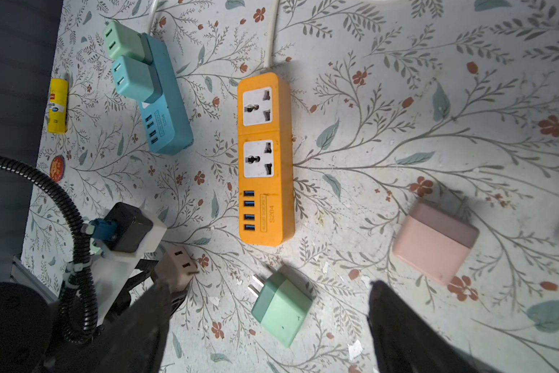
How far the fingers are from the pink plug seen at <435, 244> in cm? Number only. 14.4
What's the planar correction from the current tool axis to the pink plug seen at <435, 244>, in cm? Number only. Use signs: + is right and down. (12.0, 4.5)
